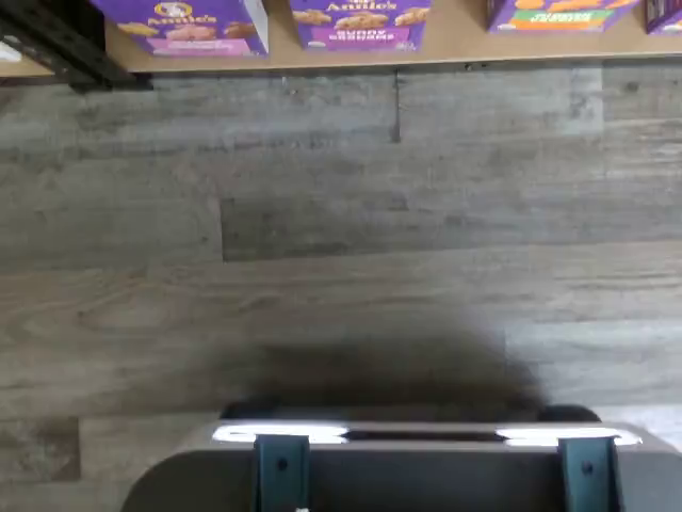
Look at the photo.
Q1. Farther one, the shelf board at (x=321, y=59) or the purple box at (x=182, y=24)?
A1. the shelf board

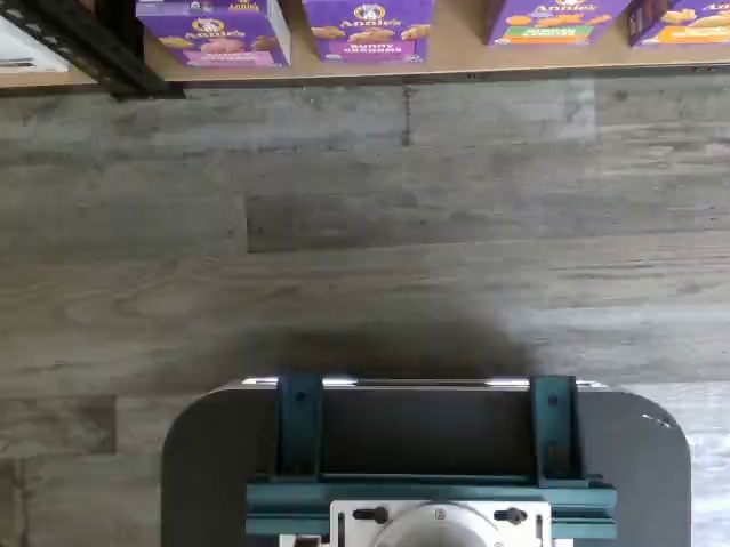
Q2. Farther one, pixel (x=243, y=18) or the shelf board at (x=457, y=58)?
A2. the shelf board at (x=457, y=58)

